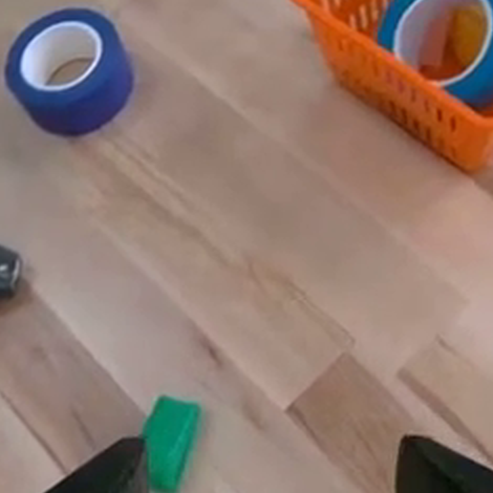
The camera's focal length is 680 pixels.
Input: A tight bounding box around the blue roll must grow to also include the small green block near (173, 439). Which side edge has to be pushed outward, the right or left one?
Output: left
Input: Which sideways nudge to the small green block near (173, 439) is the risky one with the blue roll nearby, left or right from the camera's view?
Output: right
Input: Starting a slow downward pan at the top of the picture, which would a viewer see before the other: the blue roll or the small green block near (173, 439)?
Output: the blue roll
